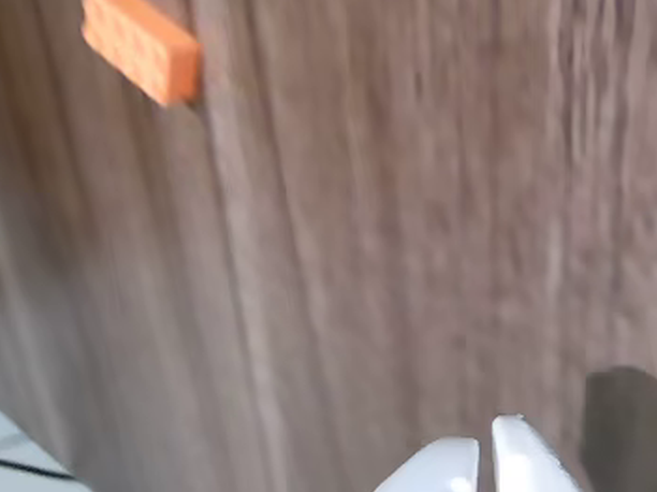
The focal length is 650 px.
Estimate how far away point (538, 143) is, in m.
0.120
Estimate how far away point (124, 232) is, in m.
0.234
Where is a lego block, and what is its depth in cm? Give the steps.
Position in the image: (141, 45)
Opposite edges: (118, 70), (165, 14)
Size in pixels = √((165 − 118)² + (70 − 14)²) = 73 px
True size ≈ 2.0 cm
Depth = focal length × true size / size in pixels = 650 × 2.0 / 73 = 17.8 cm
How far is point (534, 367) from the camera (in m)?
0.139
